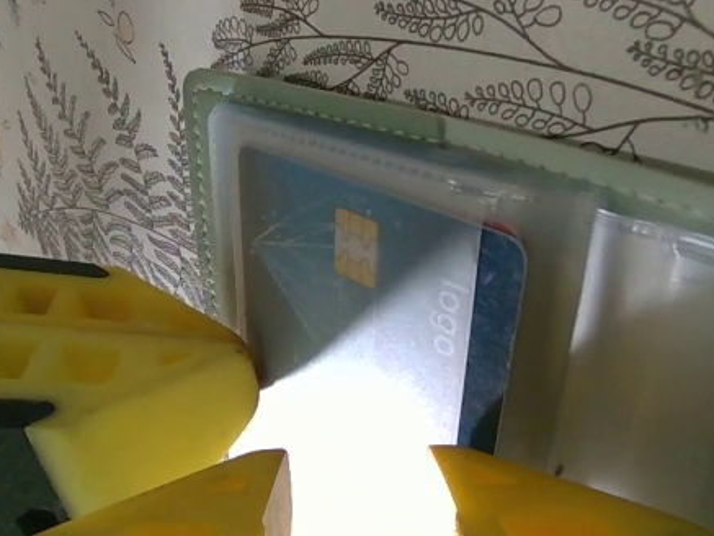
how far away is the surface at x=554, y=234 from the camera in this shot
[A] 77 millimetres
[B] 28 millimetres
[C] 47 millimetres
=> [A] 77 millimetres
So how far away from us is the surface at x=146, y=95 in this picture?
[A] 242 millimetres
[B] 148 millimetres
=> [B] 148 millimetres
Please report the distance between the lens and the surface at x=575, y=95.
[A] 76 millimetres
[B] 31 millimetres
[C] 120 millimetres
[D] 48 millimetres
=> [A] 76 millimetres
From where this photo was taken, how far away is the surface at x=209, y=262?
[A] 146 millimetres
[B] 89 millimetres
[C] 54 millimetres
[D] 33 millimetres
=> [A] 146 millimetres
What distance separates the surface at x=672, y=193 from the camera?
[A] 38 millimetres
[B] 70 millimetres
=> [B] 70 millimetres
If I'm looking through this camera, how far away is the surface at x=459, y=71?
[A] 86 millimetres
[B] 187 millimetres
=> [A] 86 millimetres
